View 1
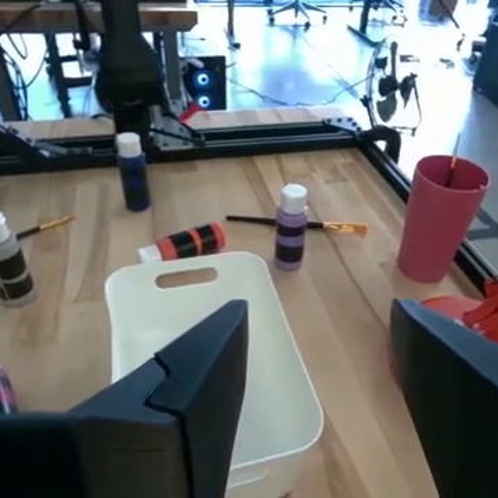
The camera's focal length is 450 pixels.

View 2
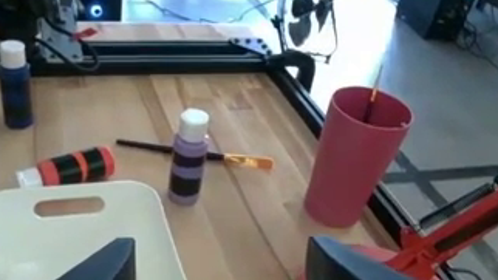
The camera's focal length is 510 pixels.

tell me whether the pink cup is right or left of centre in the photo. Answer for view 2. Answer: right
